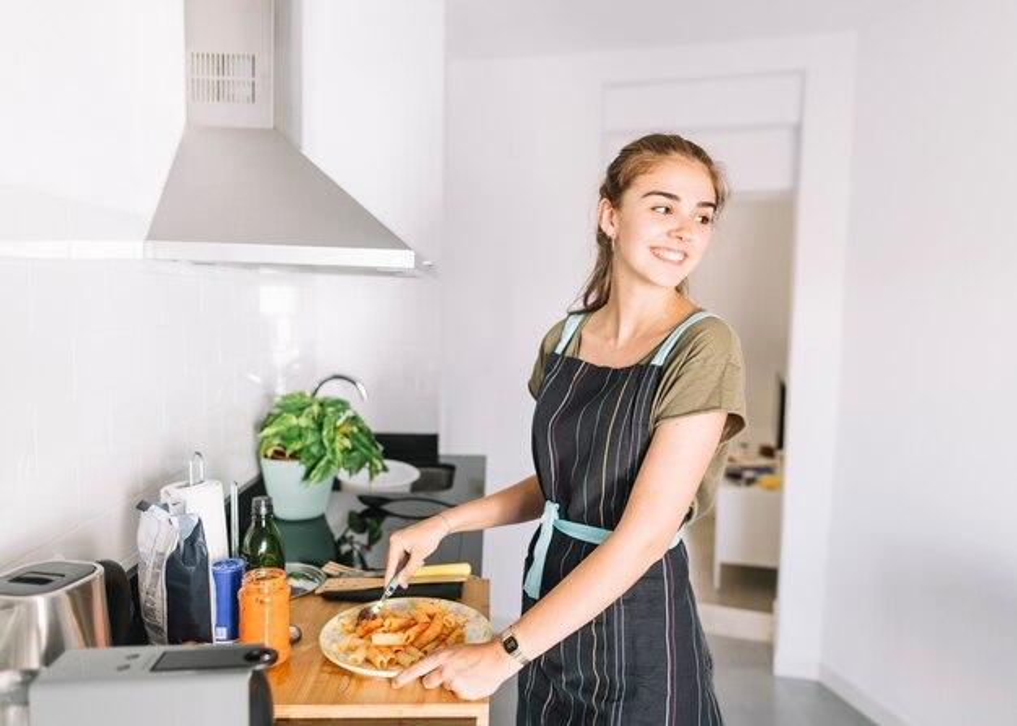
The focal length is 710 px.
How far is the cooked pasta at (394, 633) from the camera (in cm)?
107.2
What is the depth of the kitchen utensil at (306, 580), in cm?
138.0
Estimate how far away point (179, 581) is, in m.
1.057
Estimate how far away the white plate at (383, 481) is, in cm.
226.2
